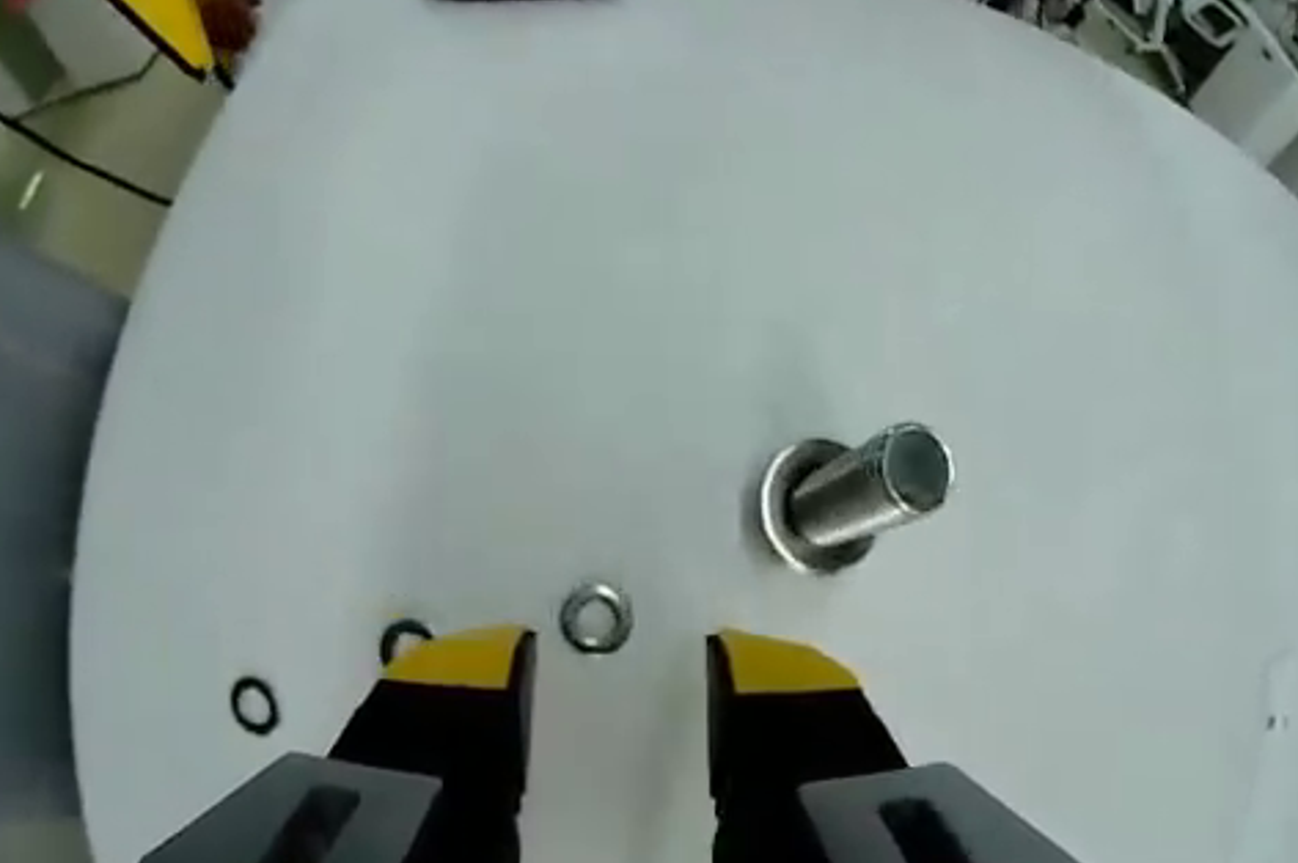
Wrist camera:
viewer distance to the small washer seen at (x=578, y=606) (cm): 14.9
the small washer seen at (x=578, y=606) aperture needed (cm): 1.9
